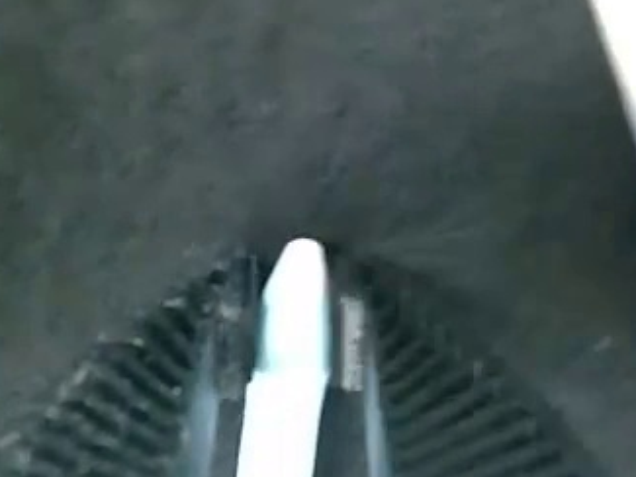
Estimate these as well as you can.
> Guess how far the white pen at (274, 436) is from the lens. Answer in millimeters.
The camera is 132 mm from the white pen at (274, 436).
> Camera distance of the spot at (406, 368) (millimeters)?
106 mm or so.
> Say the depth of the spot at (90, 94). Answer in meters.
Estimated at 0.112 m.
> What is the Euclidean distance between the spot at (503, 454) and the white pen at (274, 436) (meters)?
0.046 m
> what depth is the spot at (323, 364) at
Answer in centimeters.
The camera is 12.7 cm from the spot at (323, 364).
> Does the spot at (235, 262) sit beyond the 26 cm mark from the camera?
No.
